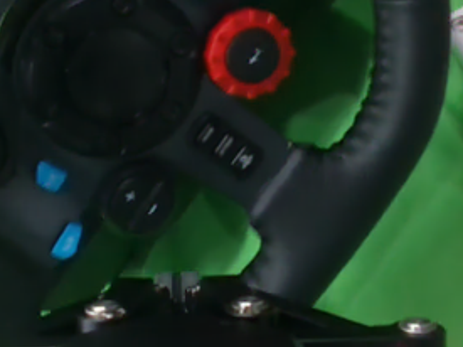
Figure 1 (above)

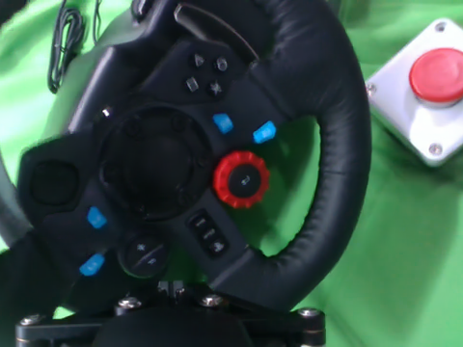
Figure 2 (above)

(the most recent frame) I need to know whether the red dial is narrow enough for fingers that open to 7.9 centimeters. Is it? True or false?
True.

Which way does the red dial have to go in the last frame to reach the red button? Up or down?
Up.

